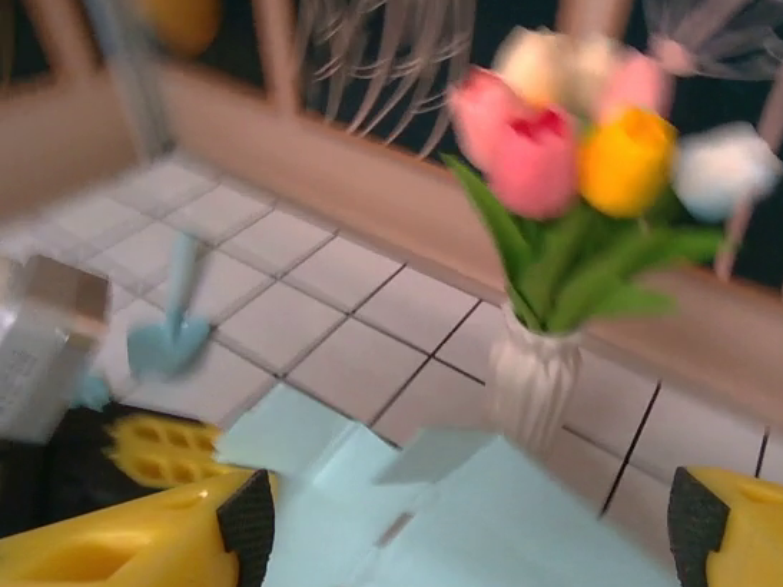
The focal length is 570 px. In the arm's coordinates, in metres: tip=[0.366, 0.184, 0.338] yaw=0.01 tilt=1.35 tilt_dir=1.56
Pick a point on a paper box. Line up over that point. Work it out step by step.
Paper box: pixel (447, 533)
Spot straight below the gripper: below the picture
Offset right in the picture ≈ 0.007 m
Offset up in the picture ≈ 0.069 m
Picture right, in the arm's axes = (cos(yaw), sin(yaw)) = (cos(0.01), sin(0.01)) = (1.000, 0.010)
Picture up, in the arm's axes = (-sin(yaw), cos(yaw)) = (-0.010, 1.000)
Move = offset right × picture right + offset up × picture up = 0.007 × (1.000, 0.010) + 0.069 × (-0.010, 1.000) = (0.006, 0.069) m
New position = tip + move = (0.366, 0.184) + (0.006, 0.069) = (0.372, 0.253) m
Distance to move = √(0.006² + 0.069²) = 0.069 m
Lined up before moving (within 0.02 m)? 0.069 ≥ 0.02, so no
